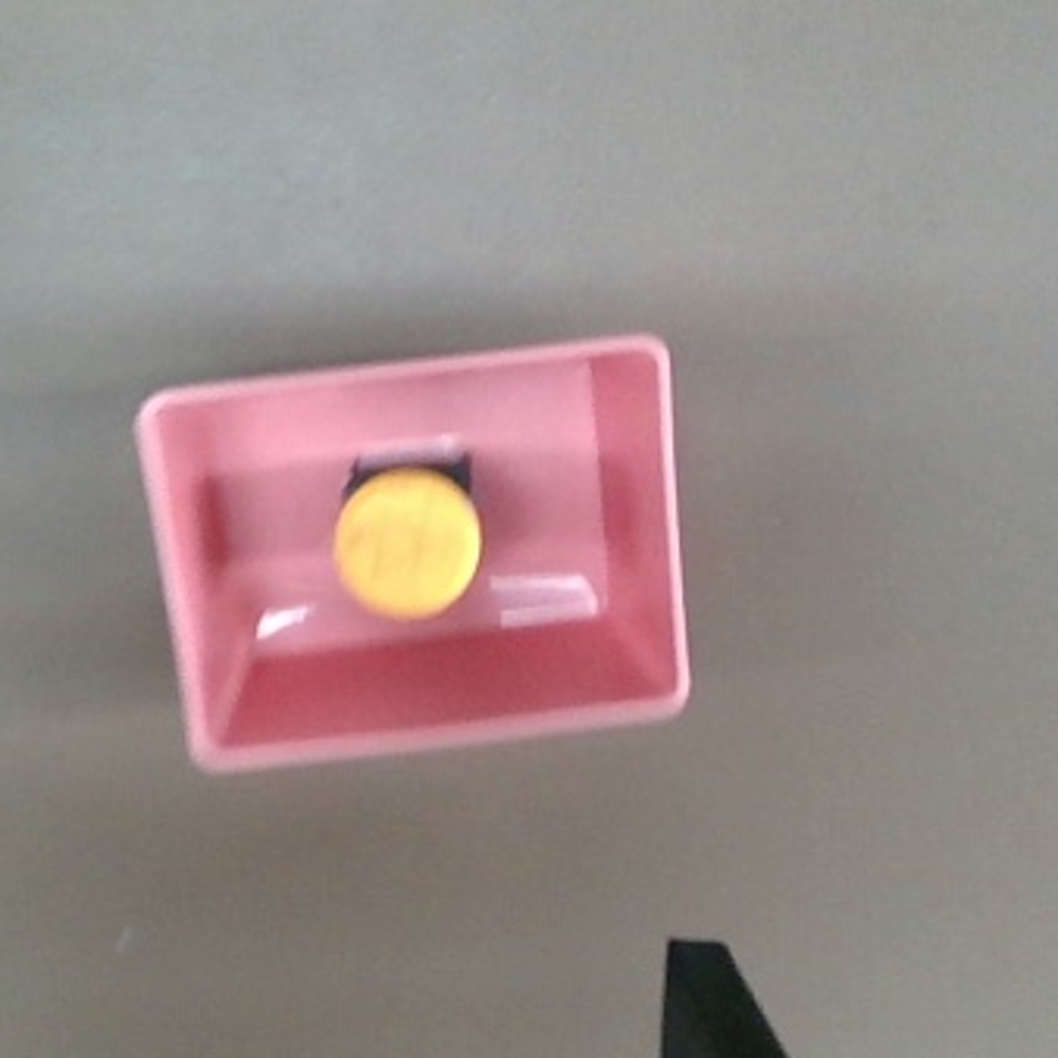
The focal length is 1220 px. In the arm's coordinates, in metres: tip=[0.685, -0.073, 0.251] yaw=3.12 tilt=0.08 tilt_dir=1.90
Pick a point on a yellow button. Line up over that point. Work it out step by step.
Yellow button: pixel (408, 527)
Spot straight below the gripper: (338, 566)
Error right in the image ≈ 0.020 m
Error up in the image ≈ 0.029 m
Image right, in the arm's axes = (cos(yaw), sin(yaw)) = (cos(3.12), sin(3.12)) = (-1.000, 0.022)
Image up, in the arm's axes = (-sin(yaw), cos(yaw)) = (-0.022, -1.000)
Move = error right · image right + error up · image up = 0.020 · (-1.000, 0.022) + 0.029 · (-0.022, -1.000) = (-0.021, -0.029) m
New position = tip + move = (0.685, -0.073) + (-0.021, -0.029) = (0.664, -0.102) m
Distance to move = √((-0.021)² + (-0.029)²) = 0.036 m
Already lined up (within 0.02 m)? 0.036 ≥ 0.02, so no
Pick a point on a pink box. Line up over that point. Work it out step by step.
Pink box: pixel (561, 643)
Spot straight below the gripper: (338, 566)
Error right in the image ≈ 0.074 m
Error up in the image ≈ -0.023 m
Image right, in the arm's axes = (cos(yaw), sin(yaw)) = (cos(3.12), sin(3.12)) = (-1.000, 0.022)
Image up, in the arm's axes = (-sin(yaw), cos(yaw)) = (-0.022, -1.000)
Move = error right · image right + error up · image up = 0.074 · (-1.000, 0.022) + (-0.023) · (-0.022, -1.000) = (-0.073, 0.025) m
New position = tip + move = (0.685, -0.073) + (-0.073, 0.025) = (0.612, -0.048) m
Distance to move = √((-0.073)² + 0.025²) = 0.077 m
Already lined up (within 0.02 m)? 0.077 ≥ 0.02, so no
